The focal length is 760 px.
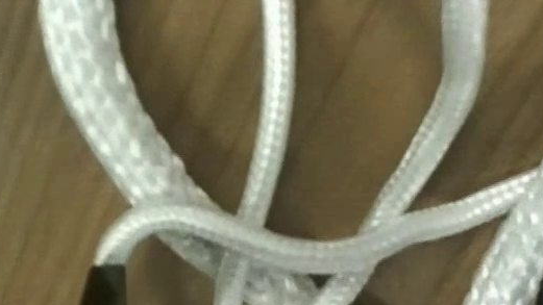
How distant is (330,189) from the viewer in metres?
0.168

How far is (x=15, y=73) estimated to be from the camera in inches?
6.00

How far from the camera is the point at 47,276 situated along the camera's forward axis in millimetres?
173

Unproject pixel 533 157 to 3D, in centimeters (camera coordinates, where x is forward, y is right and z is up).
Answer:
(16.7, 5.4, -0.1)

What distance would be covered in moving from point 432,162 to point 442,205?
0.012 metres

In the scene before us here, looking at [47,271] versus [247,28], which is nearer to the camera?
[247,28]

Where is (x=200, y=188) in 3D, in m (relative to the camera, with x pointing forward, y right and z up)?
(0.162, -0.015, -0.008)

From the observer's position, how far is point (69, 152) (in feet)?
0.526

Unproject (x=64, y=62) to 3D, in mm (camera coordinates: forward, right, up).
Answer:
(143, -39, 17)

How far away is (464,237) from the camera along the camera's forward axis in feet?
0.569

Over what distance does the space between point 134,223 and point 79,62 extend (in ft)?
0.112

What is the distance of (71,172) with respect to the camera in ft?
0.532

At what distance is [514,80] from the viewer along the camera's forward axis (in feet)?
0.526

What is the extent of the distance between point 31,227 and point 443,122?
9.2cm

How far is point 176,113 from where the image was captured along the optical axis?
0.158 meters

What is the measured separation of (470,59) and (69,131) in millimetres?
82

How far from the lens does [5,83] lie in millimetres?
153

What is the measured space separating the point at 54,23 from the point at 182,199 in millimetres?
43

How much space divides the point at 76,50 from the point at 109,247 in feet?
0.135
